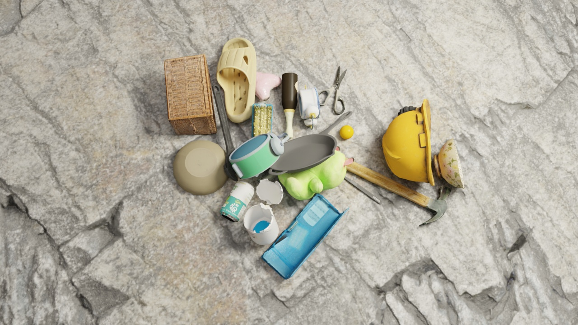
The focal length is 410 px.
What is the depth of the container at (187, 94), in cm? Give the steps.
Endpoints: (184, 56), (193, 134)
True size ≈ 21.2 cm
Size in pixels = √((193 − 184)² + (134 − 56)²) = 79 px
Depth = focal length × true size / size in pixels = 410 × 21.2 / 79 = 110.0 cm
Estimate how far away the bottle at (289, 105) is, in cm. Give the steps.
Endpoints: (290, 72), (289, 138)
True size ≈ 18.7 cm
Size in pixels = √((290 − 289)² + (138 − 72)²) = 66 px
Depth = focal length × true size / size in pixels = 410 × 18.7 / 66 = 116.2 cm
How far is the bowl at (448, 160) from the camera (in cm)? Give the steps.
Endpoints: (449, 139), (461, 188)
True size ≈ 14.3 cm
Size in pixels = √((461 − 449)² + (188 − 139)²) = 50 px
Depth = focal length × true size / size in pixels = 410 × 14.3 / 50 = 117.3 cm
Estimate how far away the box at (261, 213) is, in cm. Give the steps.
Endpoints: (267, 179), (259, 245)
True size ≈ 16.5 cm
Size in pixels = √((267 − 259)² + (245 − 179)²) = 66 px
Depth = focal length × true size / size in pixels = 410 × 16.5 / 66 = 102.5 cm
